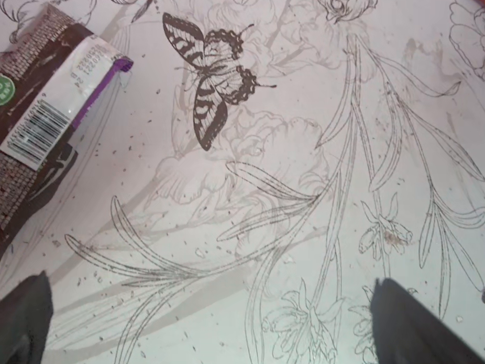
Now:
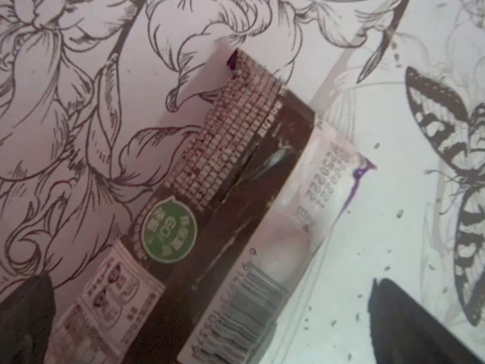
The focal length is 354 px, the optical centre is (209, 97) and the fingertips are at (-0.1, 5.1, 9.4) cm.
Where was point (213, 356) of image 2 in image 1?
[21, 149]
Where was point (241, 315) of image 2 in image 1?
[37, 127]
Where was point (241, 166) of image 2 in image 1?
[39, 55]
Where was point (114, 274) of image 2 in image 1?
out of view
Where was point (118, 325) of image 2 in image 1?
out of view
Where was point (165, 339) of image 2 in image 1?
out of view
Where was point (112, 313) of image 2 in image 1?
out of view
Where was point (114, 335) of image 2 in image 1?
out of view
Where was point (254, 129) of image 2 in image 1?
[48, 37]
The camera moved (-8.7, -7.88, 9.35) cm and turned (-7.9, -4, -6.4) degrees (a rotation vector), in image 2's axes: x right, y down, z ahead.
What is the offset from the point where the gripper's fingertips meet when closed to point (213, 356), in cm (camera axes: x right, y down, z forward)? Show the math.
Same point in image 1: (21, 149)
Lens distortion: small
Corrected for the turn = (21, 149) rotated by (7.9, 4, 6.4) degrees = (51, 80)
Disparity in y = 80 - 356 = -276 px
Pixels from centre = 80 - 97 = -17 px
Depth = (focal length * move down - pixels from centre * move ahead) / disparity = (354 * (-7.88) - (-17) * 9.35) / (-276) = (-2789.52 - (-158.95)) / (-276) = -2630.57 / (-276) = 9.5 cm
Right of the camera ≈ 0.1 cm
Down from the camera ≈ 6.5 cm
Offset = (right, down, depth) - fingertips = (0.1, 6.5, 9.5) - (-0.1, 5.1, 9.4) = (0.2, 1.4, 0.1) cm
Between the fingers? maybe
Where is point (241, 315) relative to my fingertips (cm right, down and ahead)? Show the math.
Same point in image 1: (37, 127)
Lens distortion: small
Corrected for the turn = (37, 127) rotated by (7.9, 4, 6.4) degrees = (67, 61)
Disparity in y = 61 - 315 = -254 px
Pixels from centre = 61 - 97 = -36 px
Depth = (focal length * move down - pixels from centre * move ahead) / disparity = (354 * (-7.88) - (-36) * 9.35) / (-254) = (-2789.52 - (-336.6)) / (-254) = -2452.92 / (-254) = 9.7 cm
Right of the camera ≈ 0.9 cm
Down from the camera ≈ 5.6 cm
Offset = (right, down, depth) - fingertips = (0.9, 5.6, 9.7) - (-0.1, 5.1, 9.4) = (1.0, 0.5, 0.3) cm
Between the fingers? yes
